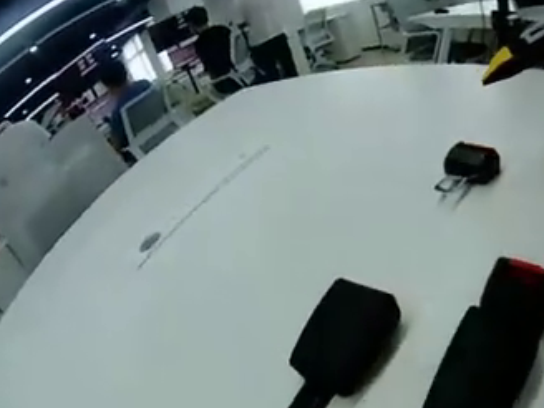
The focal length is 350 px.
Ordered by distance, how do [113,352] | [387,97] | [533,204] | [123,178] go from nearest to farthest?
[533,204], [113,352], [387,97], [123,178]

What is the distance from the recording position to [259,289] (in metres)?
0.316

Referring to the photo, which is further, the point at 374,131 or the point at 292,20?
the point at 292,20

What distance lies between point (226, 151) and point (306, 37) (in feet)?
11.880

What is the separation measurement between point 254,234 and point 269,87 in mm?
658

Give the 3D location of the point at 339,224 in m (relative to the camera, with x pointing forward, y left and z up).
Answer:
(0.342, -0.066, -0.020)

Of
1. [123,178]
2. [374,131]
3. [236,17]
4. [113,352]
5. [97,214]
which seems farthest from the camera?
[236,17]

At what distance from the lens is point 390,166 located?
390 mm

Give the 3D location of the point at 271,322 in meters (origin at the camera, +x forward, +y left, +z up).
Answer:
(0.279, 0.003, -0.096)

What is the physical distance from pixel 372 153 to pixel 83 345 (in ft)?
1.448

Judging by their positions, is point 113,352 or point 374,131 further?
point 374,131

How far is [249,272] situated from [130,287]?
190 mm

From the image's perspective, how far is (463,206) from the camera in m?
0.293

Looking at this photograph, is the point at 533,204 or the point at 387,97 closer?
the point at 533,204

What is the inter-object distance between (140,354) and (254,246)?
165 millimetres

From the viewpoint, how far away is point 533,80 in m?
0.484

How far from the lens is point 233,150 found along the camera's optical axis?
63.3 centimetres

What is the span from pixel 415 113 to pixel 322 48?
386.1 cm

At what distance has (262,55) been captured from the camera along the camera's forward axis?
3420 millimetres

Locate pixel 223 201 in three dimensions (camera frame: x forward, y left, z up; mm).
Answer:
(485, 68, 5)

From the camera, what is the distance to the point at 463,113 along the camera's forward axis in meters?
0.445

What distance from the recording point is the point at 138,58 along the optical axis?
412.3 centimetres

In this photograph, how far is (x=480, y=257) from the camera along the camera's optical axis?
0.240 metres
